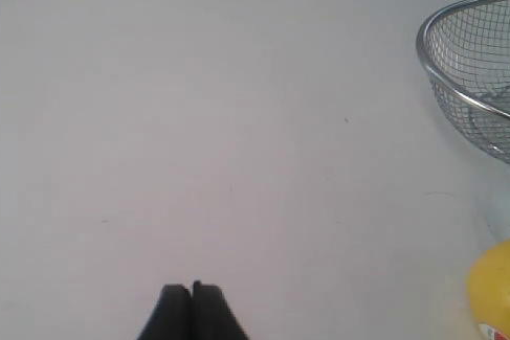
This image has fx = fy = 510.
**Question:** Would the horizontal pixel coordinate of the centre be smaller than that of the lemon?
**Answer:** yes

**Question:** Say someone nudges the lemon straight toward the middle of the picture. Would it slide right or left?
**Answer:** left

